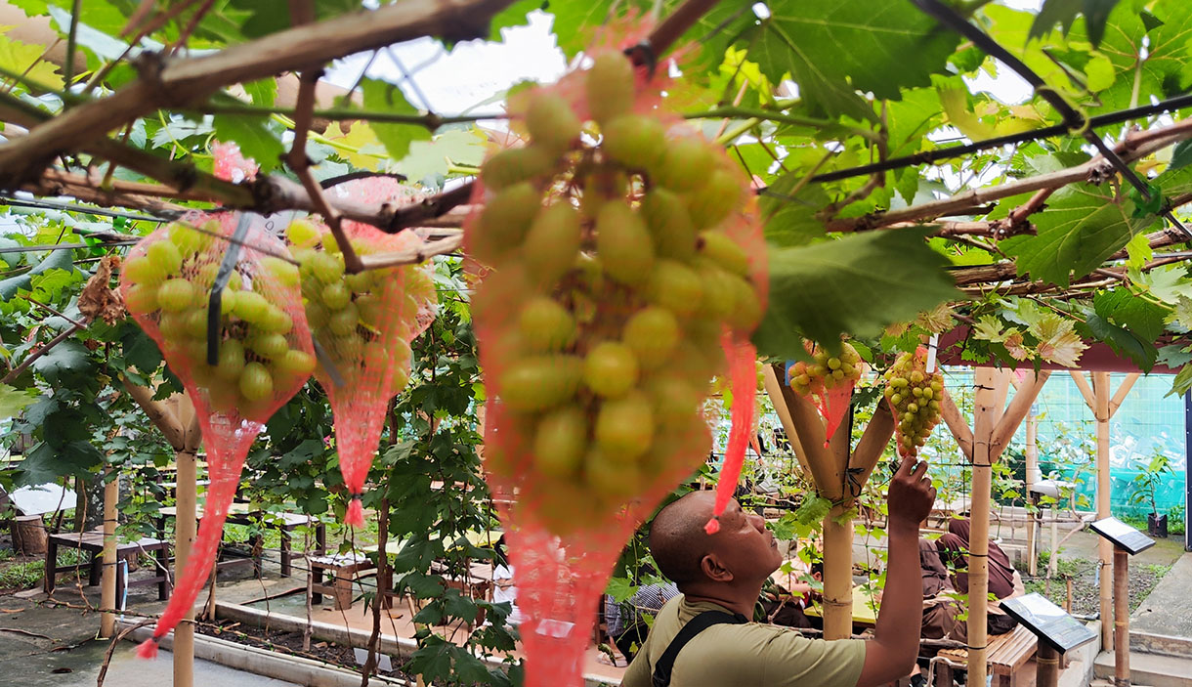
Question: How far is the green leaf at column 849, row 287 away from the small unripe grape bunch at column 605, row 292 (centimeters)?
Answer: I'd say 16.0 centimeters.

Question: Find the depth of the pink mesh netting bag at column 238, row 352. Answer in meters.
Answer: Around 0.770 meters.

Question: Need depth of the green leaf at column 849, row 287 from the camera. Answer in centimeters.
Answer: The depth is 55.8 centimeters.

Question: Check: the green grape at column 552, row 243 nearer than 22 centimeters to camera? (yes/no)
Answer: no

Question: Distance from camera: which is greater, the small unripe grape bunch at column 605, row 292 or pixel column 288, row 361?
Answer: Pixel column 288, row 361, it's more distant.

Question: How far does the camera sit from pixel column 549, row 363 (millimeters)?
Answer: 451 millimeters, roughly.

